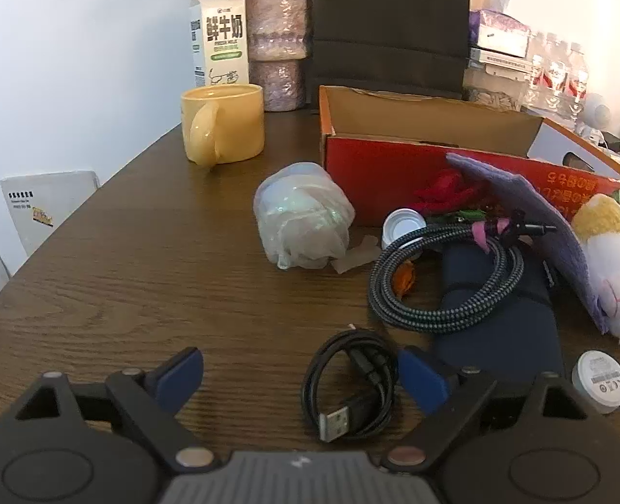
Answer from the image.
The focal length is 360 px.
please estimate depth for the navy pouch at pixel (503, 322)
15.9 cm
Estimate the camera's range to the point at (17, 304).
19.7 cm
Give me the depth of the point at (392, 379).
14.8 cm
Estimate depth: the point at (591, 324).
19.1 cm
